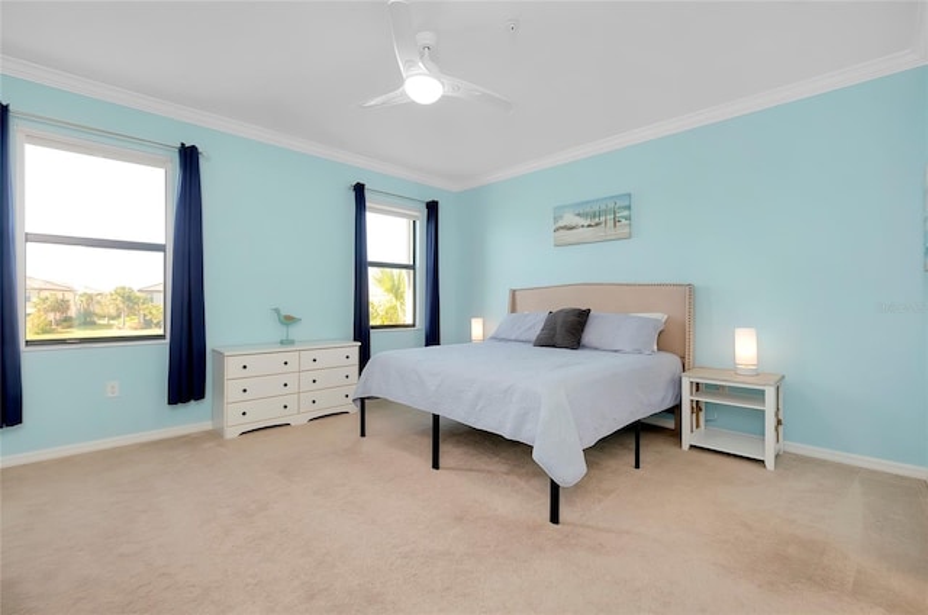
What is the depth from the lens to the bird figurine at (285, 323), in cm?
400.0
